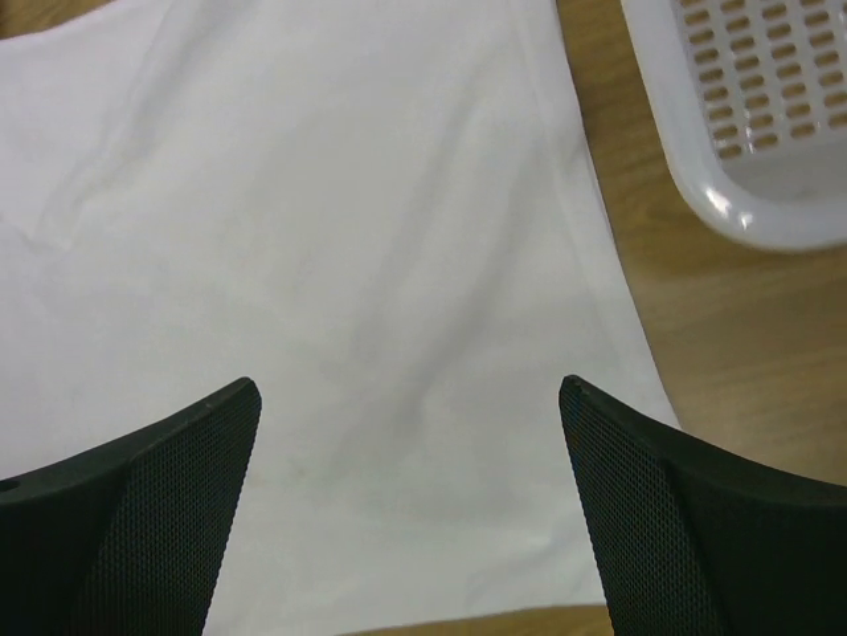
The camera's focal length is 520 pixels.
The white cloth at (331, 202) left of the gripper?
yep
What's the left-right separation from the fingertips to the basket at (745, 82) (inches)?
right: 6.3
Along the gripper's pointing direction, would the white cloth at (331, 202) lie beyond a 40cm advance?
nope
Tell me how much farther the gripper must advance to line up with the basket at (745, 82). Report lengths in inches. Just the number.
6.4
